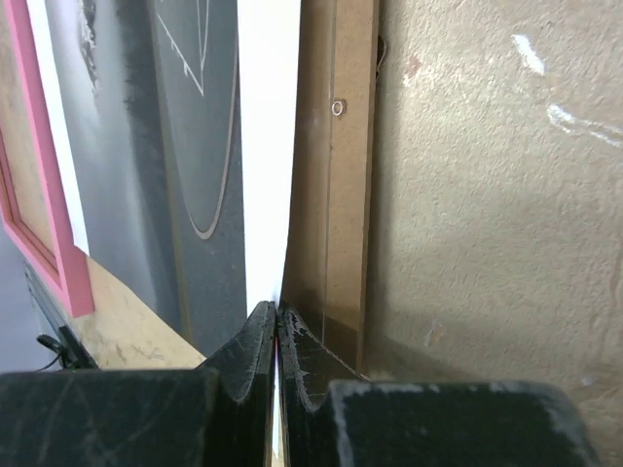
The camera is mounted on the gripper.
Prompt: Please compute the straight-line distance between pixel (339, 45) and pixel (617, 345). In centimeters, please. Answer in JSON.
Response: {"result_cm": 9.5}

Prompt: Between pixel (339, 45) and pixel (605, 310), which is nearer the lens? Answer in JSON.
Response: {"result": "pixel (605, 310)"}

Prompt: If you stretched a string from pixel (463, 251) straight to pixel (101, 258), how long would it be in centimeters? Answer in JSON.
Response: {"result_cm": 28.8}

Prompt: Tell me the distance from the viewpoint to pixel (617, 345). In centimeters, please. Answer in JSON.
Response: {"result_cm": 8.9}

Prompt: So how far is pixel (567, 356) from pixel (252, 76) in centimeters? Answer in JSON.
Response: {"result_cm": 12.0}

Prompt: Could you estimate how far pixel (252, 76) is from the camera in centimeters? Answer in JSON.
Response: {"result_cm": 14.2}

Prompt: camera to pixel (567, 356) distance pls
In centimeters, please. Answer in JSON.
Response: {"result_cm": 9.6}

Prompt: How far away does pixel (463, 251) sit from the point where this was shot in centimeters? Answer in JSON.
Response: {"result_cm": 10.8}

